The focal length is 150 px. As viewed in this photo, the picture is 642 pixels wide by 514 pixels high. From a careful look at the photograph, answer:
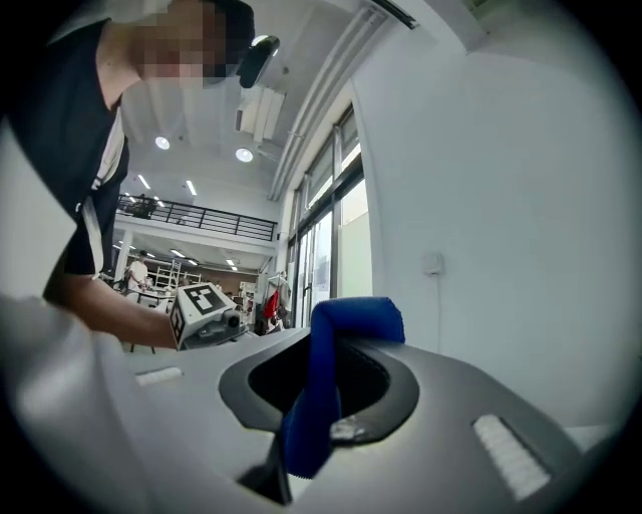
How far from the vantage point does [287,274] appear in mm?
3957

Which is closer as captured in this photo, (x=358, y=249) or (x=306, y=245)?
(x=358, y=249)

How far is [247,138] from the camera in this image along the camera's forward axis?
11.805 ft

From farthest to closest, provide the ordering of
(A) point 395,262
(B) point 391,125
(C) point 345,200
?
(C) point 345,200
(B) point 391,125
(A) point 395,262

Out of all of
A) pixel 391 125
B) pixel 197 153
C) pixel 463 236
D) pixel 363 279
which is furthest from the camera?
pixel 197 153

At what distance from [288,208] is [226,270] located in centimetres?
411.3

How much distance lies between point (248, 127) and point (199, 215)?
3257 mm

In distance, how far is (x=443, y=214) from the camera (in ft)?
1.786

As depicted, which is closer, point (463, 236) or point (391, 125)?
point (463, 236)

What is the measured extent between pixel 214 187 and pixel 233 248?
2387 mm

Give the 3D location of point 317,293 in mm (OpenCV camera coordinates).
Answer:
(-87, 569, 2192)

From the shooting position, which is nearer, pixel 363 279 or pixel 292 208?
pixel 363 279

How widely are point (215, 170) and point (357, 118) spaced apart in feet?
17.735

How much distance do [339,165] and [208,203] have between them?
4756 mm

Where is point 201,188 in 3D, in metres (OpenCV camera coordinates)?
(-4.276, -2.335, 4.226)

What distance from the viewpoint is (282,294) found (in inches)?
123.86

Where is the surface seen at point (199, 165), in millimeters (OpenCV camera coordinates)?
(-4353, -3148, 3983)

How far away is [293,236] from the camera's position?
3900 millimetres

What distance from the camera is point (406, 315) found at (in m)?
0.641

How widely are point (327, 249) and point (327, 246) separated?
0.048m

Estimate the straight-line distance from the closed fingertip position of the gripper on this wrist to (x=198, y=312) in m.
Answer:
0.185

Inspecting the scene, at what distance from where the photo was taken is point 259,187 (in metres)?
5.219

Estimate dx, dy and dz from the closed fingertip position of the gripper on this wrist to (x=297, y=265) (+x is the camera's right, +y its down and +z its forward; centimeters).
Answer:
(-55.4, 17.6, 313.7)

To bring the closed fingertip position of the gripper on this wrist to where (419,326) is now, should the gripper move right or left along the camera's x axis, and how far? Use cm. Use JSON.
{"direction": "right", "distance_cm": 43.1}

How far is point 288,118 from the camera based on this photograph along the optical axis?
310.3 cm

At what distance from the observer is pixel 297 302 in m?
2.925

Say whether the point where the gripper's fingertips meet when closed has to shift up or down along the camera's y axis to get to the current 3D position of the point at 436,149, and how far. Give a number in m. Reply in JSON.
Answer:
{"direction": "up", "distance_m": 0.581}
